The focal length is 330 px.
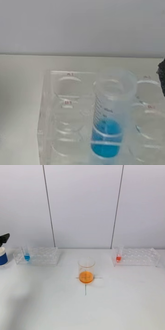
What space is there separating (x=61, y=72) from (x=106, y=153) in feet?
0.505

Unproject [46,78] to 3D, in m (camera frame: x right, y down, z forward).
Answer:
(-0.050, -0.006, 0.451)

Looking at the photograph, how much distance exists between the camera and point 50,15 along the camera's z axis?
42.7cm

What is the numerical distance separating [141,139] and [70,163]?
0.083 m

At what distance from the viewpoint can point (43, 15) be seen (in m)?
0.426

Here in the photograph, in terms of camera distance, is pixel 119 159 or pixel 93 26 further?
pixel 93 26

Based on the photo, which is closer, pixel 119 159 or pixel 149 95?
pixel 119 159

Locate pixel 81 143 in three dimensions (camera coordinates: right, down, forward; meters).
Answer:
(-0.002, 0.068, 0.383)

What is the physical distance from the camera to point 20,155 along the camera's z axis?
376 millimetres

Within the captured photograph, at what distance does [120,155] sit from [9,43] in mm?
216

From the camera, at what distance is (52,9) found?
1.375 feet

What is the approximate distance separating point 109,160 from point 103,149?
0.043 meters

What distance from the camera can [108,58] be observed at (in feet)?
1.571

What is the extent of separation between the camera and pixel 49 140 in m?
0.386

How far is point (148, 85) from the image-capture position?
17.28 inches

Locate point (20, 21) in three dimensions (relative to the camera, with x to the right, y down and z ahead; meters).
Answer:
(-0.083, -0.082, 0.435)

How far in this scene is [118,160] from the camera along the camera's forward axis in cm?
37.8

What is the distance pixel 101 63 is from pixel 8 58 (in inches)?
5.33

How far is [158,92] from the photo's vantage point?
0.432m

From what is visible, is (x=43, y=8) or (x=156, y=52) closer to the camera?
(x=43, y=8)

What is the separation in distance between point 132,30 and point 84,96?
11.7cm
